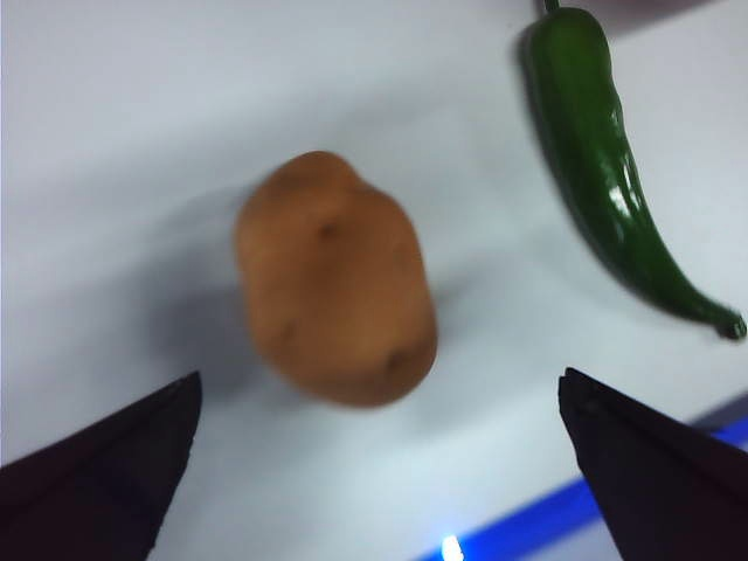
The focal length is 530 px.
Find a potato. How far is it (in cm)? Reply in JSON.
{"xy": [341, 314], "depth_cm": 16.4}
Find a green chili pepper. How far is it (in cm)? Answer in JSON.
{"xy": [567, 55], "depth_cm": 22.0}
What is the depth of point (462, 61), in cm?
24.7
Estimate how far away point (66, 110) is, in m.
0.228
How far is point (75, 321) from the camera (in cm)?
21.8
